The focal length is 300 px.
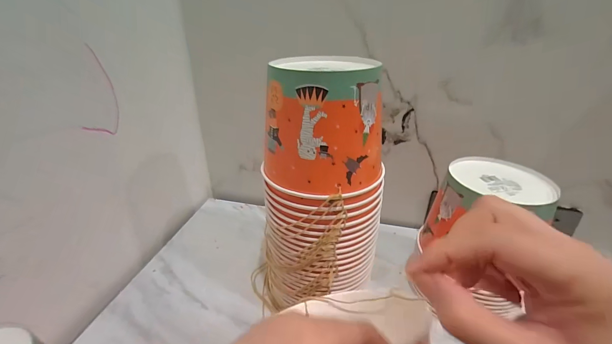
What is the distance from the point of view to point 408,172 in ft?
1.948

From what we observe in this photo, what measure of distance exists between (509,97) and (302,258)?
1.475 feet

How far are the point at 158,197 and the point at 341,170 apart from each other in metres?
0.396

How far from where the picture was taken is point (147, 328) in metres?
0.423

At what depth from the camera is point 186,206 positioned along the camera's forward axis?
2.124ft

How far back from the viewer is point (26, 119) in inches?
12.92

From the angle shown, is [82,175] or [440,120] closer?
[82,175]

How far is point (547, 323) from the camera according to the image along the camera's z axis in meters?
0.143

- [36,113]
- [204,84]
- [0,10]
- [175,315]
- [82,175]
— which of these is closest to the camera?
[0,10]

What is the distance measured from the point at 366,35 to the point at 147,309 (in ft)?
1.834

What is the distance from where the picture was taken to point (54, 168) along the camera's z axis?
1.209 feet

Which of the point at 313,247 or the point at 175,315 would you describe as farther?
the point at 175,315

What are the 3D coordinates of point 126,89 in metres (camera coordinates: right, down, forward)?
(-0.280, -0.128, 0.465)

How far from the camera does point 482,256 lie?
0.146 meters

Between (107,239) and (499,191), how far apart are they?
0.564 metres

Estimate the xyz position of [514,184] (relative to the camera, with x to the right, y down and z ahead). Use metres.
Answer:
(0.285, 0.017, 0.408)

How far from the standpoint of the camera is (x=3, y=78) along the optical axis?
301mm

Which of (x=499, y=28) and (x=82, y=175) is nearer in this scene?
(x=82, y=175)

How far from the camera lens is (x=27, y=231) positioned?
353 mm

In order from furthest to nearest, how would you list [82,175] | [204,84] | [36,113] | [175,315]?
[204,84], [175,315], [82,175], [36,113]

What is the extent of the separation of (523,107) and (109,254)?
0.719m

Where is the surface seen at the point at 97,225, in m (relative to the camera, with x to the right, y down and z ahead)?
(-0.302, 0.077, 0.432)

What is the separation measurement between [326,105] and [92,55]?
33.7cm
